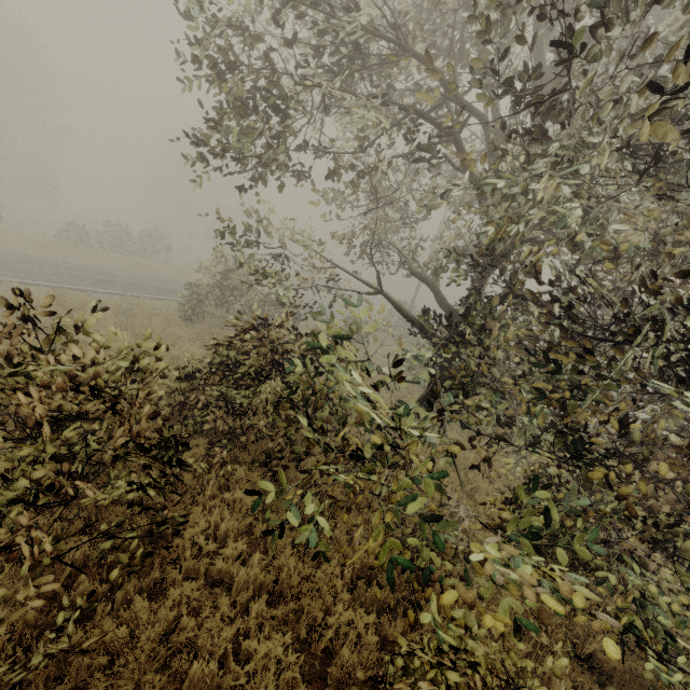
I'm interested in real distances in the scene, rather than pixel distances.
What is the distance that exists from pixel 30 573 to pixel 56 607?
0.54 meters

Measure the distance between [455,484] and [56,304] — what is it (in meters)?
13.9

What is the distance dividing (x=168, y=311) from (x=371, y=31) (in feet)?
43.3

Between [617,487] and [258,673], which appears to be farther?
[617,487]

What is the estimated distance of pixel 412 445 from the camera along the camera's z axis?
2.18 meters

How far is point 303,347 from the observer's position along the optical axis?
619 cm

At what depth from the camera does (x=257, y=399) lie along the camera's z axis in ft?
18.2

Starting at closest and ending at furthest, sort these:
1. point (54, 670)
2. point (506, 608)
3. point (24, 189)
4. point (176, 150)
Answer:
point (506, 608) → point (54, 670) → point (24, 189) → point (176, 150)

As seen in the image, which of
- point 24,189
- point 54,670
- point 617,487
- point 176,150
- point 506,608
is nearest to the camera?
point 506,608

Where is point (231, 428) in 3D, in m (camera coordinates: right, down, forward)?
(-2.15, 1.58, 6.52)

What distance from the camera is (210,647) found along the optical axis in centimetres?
325

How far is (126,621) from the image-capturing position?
3512 millimetres

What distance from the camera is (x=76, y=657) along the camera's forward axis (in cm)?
305

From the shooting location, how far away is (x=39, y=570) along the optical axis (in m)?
3.11

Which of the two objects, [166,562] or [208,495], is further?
[208,495]

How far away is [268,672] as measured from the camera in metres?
3.61

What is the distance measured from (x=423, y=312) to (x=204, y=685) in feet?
17.8

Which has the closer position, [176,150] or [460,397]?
[460,397]

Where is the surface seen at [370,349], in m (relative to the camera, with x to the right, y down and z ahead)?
(1.44, 0.28, 19.62)

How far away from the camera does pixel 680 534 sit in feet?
13.8

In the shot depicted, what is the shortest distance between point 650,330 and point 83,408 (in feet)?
14.8

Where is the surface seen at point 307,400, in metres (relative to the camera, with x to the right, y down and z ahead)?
(-0.53, 0.80, 4.95)
